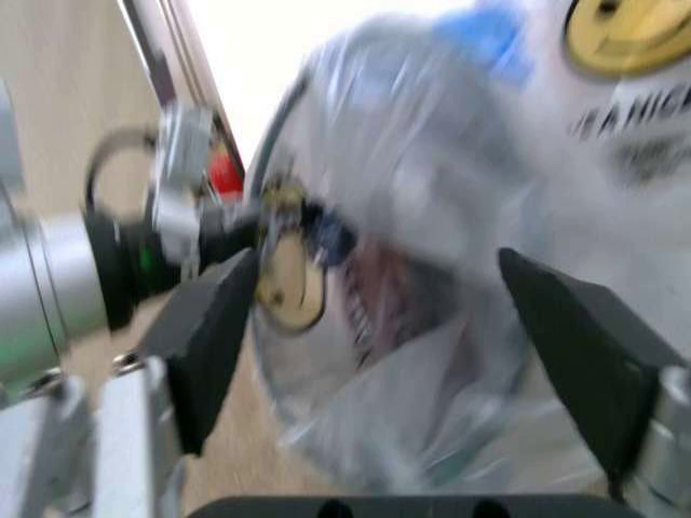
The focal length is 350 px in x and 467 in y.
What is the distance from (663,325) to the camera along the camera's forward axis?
404 mm

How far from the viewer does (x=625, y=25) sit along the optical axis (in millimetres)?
328

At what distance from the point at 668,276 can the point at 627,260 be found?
0.038m

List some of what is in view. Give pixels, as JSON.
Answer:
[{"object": "bag", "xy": [400, 271]}]

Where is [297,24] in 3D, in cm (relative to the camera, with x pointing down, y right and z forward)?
(-30.8, -7.8, 60.6)

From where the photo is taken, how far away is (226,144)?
0.948 meters

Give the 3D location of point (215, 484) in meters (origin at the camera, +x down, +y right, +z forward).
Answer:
(0.334, -0.254, 0.694)

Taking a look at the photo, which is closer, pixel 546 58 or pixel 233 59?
pixel 546 58

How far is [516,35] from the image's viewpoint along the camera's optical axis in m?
0.386

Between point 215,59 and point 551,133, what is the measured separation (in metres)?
0.709

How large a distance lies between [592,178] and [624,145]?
0.038 meters

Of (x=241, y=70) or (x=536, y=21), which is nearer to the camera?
(x=536, y=21)

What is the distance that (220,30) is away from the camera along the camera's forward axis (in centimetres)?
75.0

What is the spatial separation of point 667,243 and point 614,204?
0.058 meters

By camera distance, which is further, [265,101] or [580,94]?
[265,101]

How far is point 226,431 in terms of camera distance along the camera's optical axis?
2.603 ft

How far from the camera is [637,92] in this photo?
339 mm

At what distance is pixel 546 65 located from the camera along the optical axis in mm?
377
